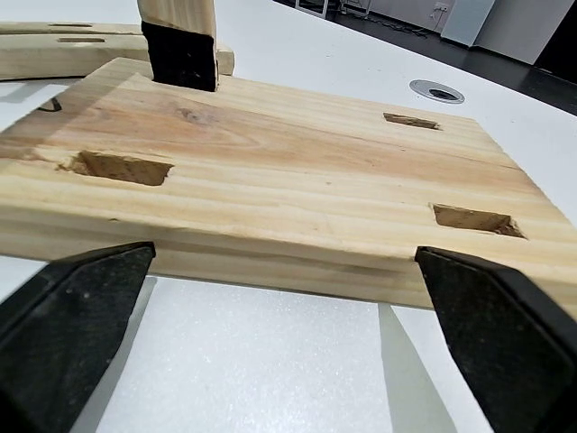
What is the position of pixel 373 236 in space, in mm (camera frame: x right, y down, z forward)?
(32, 2, 100)

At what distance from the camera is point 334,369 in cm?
9.3

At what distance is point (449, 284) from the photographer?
78 millimetres

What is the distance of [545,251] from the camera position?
105 millimetres

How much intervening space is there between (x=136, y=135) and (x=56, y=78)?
0.465ft

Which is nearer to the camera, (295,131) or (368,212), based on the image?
(368,212)

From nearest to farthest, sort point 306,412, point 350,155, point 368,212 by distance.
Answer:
point 306,412
point 368,212
point 350,155

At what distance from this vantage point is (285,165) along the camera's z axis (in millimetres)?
124

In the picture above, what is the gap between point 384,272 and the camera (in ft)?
0.337

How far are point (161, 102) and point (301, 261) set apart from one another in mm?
118

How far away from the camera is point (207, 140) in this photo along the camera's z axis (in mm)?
128

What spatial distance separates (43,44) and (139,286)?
0.692 feet

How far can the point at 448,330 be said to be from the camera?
0.078m

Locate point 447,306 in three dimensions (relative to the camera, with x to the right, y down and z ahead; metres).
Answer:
(0.046, 0.021, 0.079)

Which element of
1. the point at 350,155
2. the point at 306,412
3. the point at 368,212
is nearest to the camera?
the point at 306,412

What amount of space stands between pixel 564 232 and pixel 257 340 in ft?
0.447

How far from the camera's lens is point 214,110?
0.150 m

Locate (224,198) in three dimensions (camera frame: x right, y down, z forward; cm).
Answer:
(-2.3, -1.2, 9.9)

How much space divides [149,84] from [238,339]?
15.3cm

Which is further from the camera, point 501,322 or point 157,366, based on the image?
point 157,366

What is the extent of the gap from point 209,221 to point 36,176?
0.062m

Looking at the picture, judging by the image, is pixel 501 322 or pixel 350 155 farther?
pixel 350 155

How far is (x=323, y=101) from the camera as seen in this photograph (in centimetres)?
18.0
